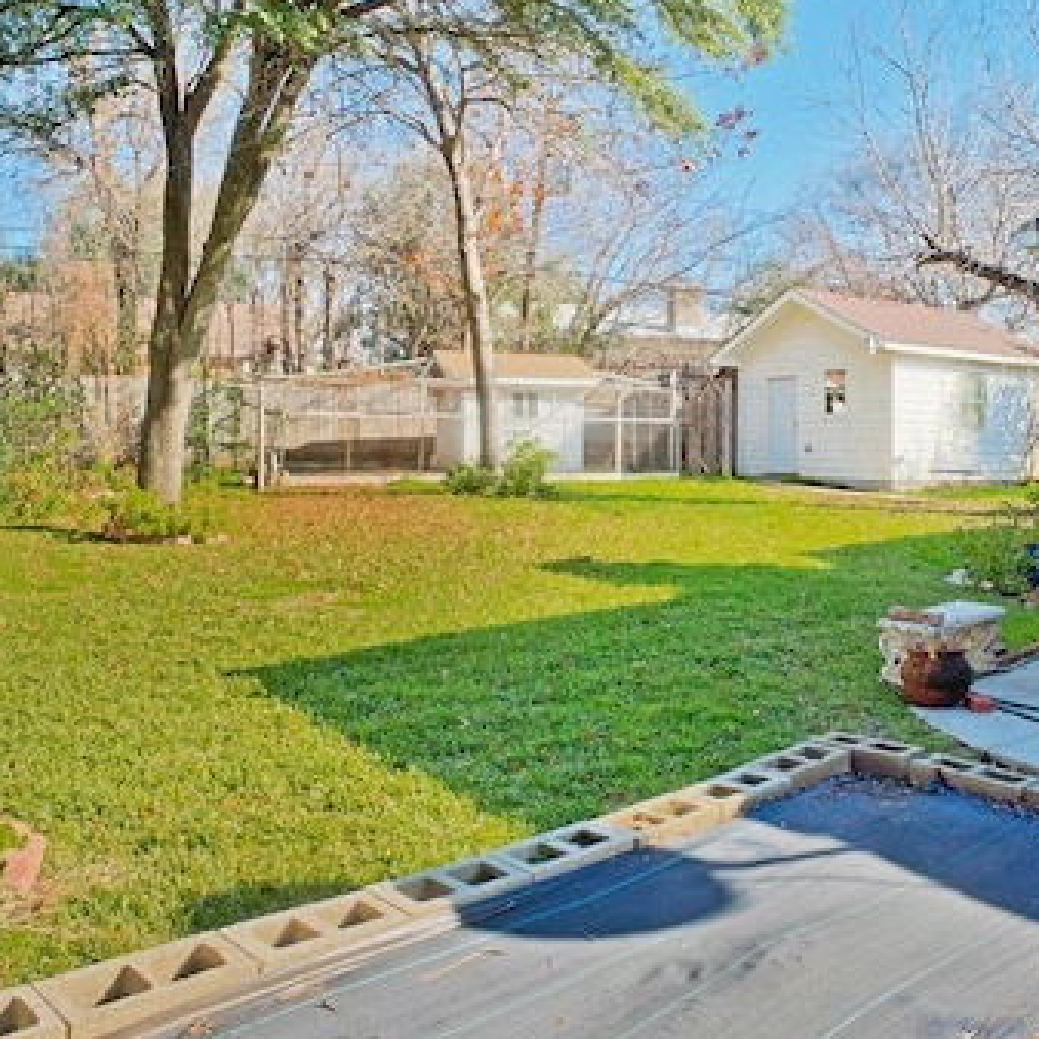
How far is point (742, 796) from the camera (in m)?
3.605
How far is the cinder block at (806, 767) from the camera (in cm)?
388.5
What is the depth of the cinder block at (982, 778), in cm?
368.4
